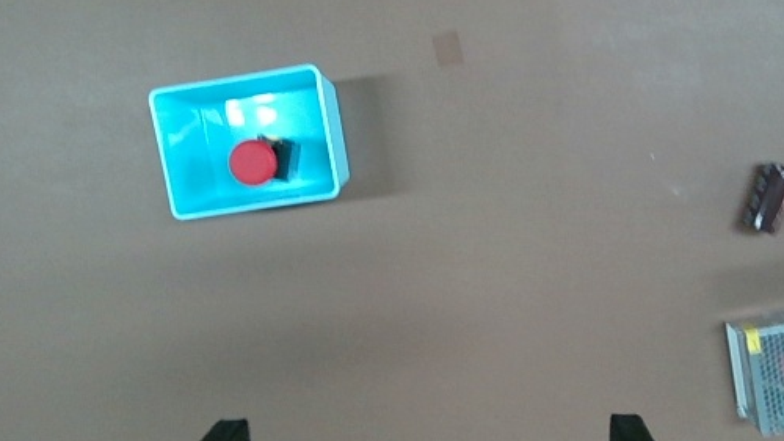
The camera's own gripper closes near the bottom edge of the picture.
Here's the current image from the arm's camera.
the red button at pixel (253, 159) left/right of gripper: Left.
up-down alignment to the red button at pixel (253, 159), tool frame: 7 centimetres up.
